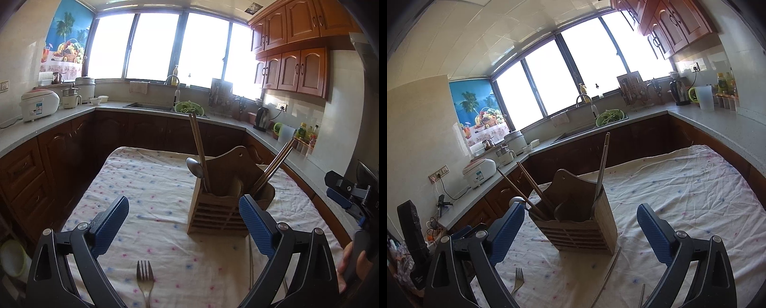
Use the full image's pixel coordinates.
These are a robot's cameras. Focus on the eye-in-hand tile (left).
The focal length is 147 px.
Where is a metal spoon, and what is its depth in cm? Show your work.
Pixel: (195, 167)
Opposite edges: (187, 157), (203, 178)
Size in pixels = sqrt((203 - 187)^2 + (178 - 157)^2) = 26 px
Physical size: about 3.6 cm
Depth = focal length * physical size / size in pixels = 147 * 3.6 / 26 = 20.4 cm
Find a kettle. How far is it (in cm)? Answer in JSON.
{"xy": [262, 118], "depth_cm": 125.1}
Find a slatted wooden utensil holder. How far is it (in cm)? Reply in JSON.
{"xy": [220, 213], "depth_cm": 24.4}
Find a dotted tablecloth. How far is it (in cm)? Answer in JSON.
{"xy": [146, 180], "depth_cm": 41.7}
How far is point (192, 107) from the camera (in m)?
1.449
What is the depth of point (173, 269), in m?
0.194
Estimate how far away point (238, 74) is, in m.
1.674
